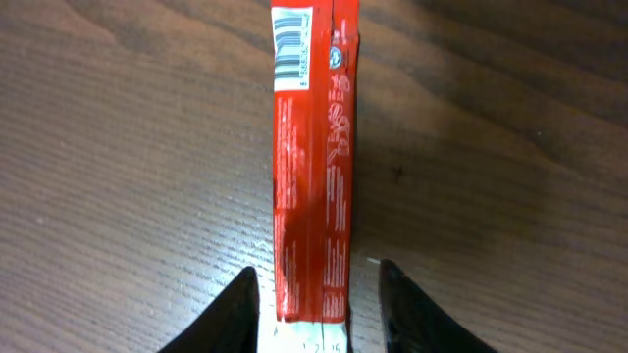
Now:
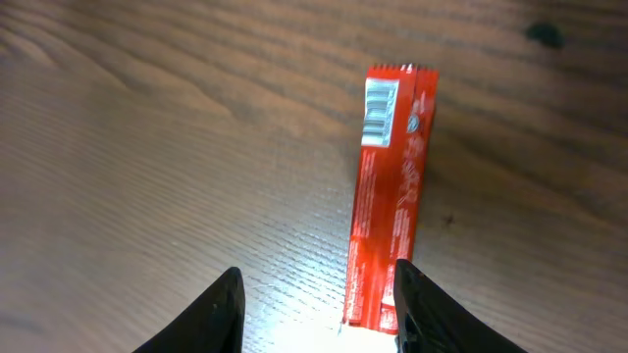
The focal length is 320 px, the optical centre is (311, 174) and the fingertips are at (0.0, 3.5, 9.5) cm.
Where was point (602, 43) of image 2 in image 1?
out of view
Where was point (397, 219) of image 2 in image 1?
[330, 179]
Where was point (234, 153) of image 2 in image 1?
[123, 94]
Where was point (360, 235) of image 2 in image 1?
[286, 206]
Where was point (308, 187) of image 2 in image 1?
[225, 137]
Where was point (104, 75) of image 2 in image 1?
out of view
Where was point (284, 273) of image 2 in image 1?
[196, 249]
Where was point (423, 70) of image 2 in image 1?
out of view
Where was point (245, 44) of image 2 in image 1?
out of view
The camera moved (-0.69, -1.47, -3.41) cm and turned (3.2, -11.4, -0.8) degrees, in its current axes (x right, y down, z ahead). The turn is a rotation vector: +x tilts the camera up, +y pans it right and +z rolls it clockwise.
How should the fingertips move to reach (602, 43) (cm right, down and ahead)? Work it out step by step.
Same point in image 1: out of view, so can't triangulate
Depth by eye ~ 13.1 cm
Right of the camera ~ 12.1 cm
Down from the camera ~ -5.4 cm
From the fingertips = (right, down, depth) - fingertips = (12.1, -5.4, 13.1) - (0.0, 3.5, 9.5) = (12.1, -8.9, 3.6) cm
Is that point where the fingertips would close? no
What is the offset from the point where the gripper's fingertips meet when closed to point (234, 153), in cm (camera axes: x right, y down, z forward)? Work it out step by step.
Same point in image 1: (123, 94)
Lens distortion: small
Corrected for the turn = (123, 94) rotated by (-3.2, 11.4, 0.8) degrees = (203, 117)
Disparity in y = 117 - 153 = -36 px
Pixels from centre = 117 - 174 = -57 px
Depth = (focal length * move down - pixels from centre * move ahead) / disparity = (320 * (-1.47) - (-57) * (-3.41)) / (-36) = (-470.4 - 194.37) / (-36) = -664.77 / (-36) = 18.5 cm
Right of the camera = (x - centre x) * depth / focal length = (234 - 311) * 18.5 / 320 = -4.5 cm
Down from the camera = (y - centre y) * depth / focal length = (153 - 174) * 18.5 / 320 = -1.2 cm
From the fingertips = (right, down, depth) - fingertips = (-4.5, -1.2, 18.5) - (0.0, 3.5, 9.5) = (-4.5, -4.7, 9.0) cm
Is that point where the fingertips would close? no
